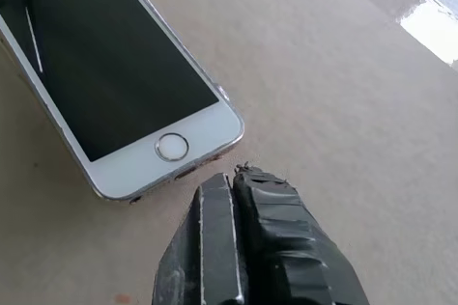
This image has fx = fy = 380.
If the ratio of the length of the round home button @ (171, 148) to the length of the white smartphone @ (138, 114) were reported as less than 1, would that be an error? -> no
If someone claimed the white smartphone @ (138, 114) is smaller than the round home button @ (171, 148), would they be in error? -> yes
